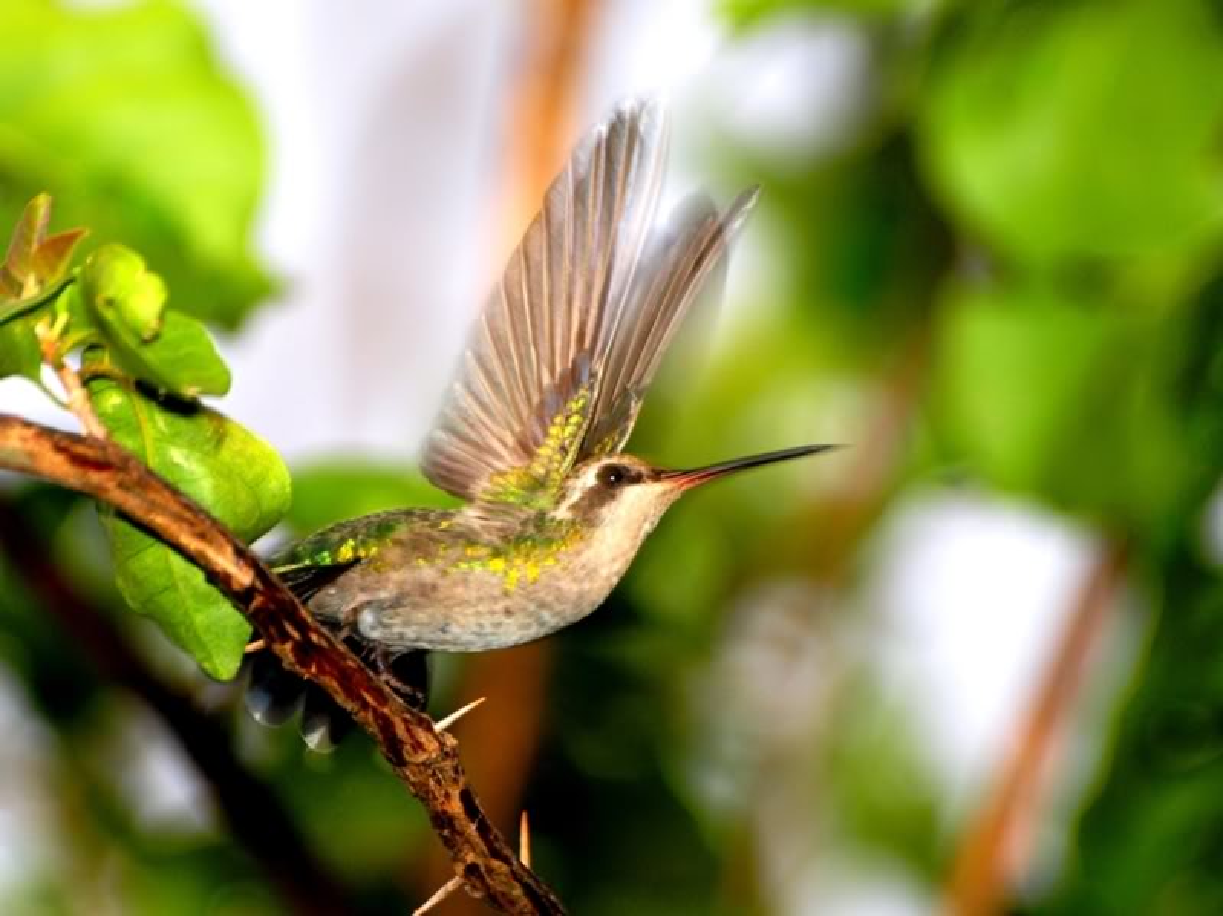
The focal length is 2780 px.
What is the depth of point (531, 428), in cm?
32.7
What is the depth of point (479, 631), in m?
0.313
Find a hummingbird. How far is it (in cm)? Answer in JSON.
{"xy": [527, 435], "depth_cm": 32.9}
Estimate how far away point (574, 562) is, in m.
0.320
